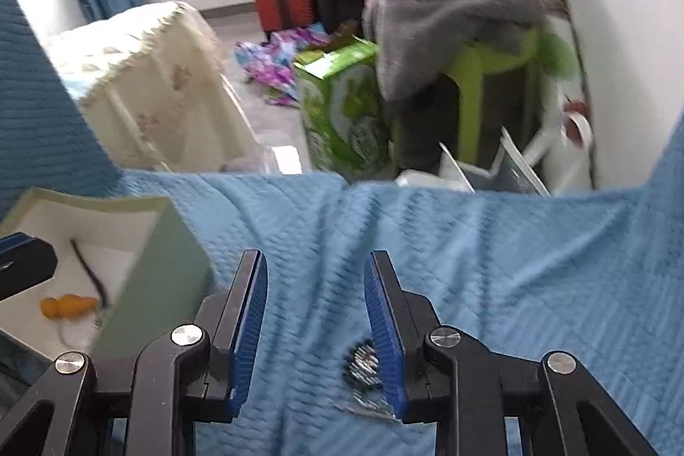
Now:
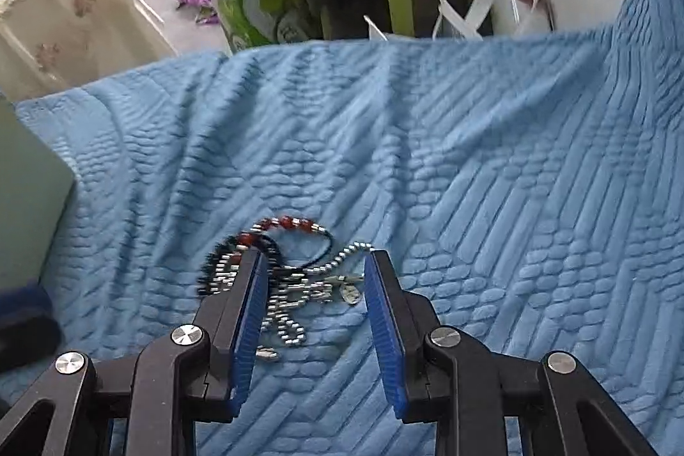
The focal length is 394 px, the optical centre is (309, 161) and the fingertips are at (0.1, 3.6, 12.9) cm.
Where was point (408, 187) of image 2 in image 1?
[486, 311]
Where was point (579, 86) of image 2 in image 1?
[609, 239]
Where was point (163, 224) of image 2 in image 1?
[310, 322]
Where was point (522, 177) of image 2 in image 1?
[560, 307]
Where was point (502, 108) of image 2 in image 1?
[554, 256]
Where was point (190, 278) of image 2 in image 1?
[332, 364]
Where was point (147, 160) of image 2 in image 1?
[287, 265]
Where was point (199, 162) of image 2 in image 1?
[340, 278]
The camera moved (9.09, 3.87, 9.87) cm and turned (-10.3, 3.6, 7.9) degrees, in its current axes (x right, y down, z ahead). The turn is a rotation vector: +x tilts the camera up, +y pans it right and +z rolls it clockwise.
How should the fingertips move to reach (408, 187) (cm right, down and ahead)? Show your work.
Match in image 1: (486, 311)
Lens distortion: too large to triangulate
Depth by eye ≈ 23.2 cm
Right of the camera ≈ 6.0 cm
Down from the camera ≈ 1.6 cm
Offset = (right, down, depth) - fingertips = (6.0, 1.6, 23.2) - (0.1, 3.6, 12.9) = (5.9, -2.0, 10.3) cm
Between the fingers? no
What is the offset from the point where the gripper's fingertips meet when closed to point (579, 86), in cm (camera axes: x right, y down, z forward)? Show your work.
Match in image 1: (609, 239)
Lens distortion: too large to triangulate
Depth by eye ≈ 25.0 cm
Right of the camera ≈ 21.1 cm
Down from the camera ≈ -5.9 cm
Offset = (right, down, depth) - fingertips = (21.1, -5.9, 25.0) - (0.1, 3.6, 12.9) = (21.0, -9.5, 12.1) cm
Between the fingers? no
